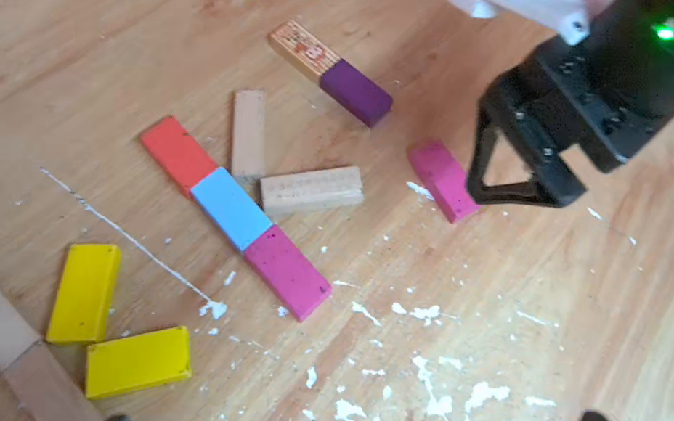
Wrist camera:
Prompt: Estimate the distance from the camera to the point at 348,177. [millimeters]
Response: Around 373 mm.

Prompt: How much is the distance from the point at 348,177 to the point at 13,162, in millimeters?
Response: Around 252 mm.

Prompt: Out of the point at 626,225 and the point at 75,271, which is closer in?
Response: The point at 75,271.

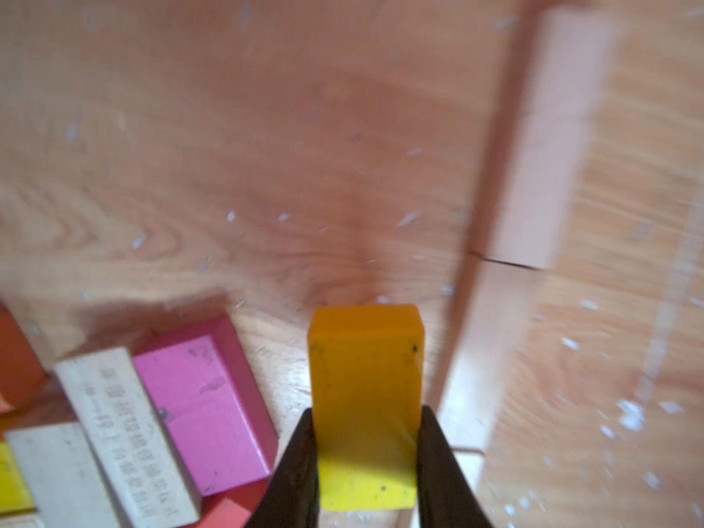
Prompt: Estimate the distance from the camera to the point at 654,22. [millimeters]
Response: Around 97 mm.

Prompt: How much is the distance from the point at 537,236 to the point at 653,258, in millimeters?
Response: Around 66 mm.

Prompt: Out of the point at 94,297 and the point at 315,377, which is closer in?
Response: The point at 315,377.

